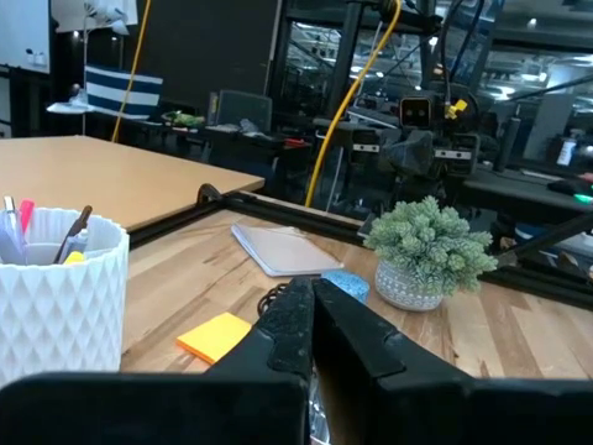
Question: Can you tell if the spot at 88,19 is more than 6 m away from the camera? Yes or no?
Answer: no

Question: How far away does the spot at 75,24 sit from the point where this was shot (m)? Just the number.
Answer: 3.40

Question: How far is the spot at 27,42 from me, looking through this camera (m)? Just the number.
Answer: 3.38

Question: Is it the case that the spot at 94,50 lies farther from the camera than the spot at 85,276? Yes or no?
Answer: yes

Question: Does the spot at 436,294 appear deeper in the image than the spot at 272,245? Yes or no?
Answer: no

Question: Tell me how far it is between the spot at 85,276 and the spot at 272,245. [m] Just the number.
Answer: 0.43

